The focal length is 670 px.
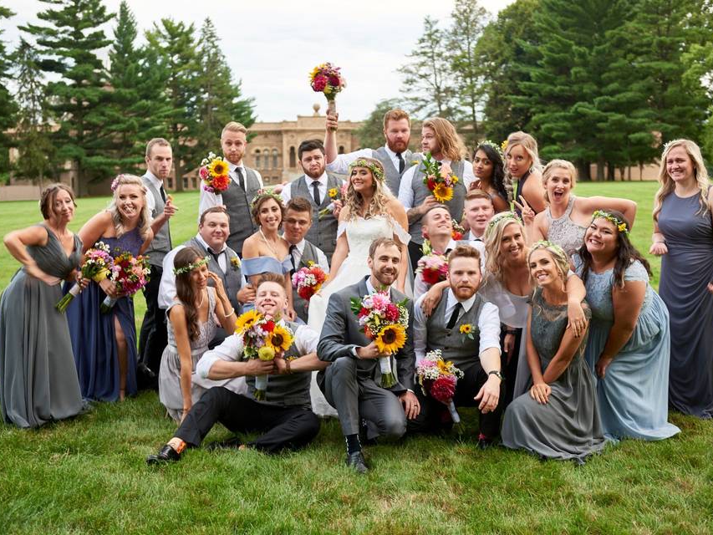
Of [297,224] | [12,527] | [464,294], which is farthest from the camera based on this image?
[297,224]

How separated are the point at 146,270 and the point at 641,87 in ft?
132

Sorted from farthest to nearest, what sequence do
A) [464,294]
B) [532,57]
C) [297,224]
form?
[532,57] → [297,224] → [464,294]

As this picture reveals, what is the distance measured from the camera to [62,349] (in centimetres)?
548

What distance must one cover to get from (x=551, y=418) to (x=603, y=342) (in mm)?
819

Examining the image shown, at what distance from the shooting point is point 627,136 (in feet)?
134

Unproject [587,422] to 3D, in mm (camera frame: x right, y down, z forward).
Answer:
(1606, 1079, 4673)

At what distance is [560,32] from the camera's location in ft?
138

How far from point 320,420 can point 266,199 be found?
198cm

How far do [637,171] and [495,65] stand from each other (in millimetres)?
15813

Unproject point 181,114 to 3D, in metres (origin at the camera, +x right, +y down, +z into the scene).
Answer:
(-14.22, -12.42, 55.05)

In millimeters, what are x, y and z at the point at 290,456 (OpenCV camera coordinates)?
(-447, 1277, 4572)

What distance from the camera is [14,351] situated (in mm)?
5262

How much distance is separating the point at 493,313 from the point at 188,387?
2368 mm

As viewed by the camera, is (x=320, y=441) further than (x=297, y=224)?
No

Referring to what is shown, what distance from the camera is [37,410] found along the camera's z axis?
529 centimetres

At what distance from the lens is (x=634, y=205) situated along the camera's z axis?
5380mm

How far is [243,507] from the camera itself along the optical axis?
3.77 m

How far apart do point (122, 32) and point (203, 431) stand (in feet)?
173

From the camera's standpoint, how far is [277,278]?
5003mm

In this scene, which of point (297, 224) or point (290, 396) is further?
point (297, 224)

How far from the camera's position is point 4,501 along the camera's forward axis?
3.84 metres
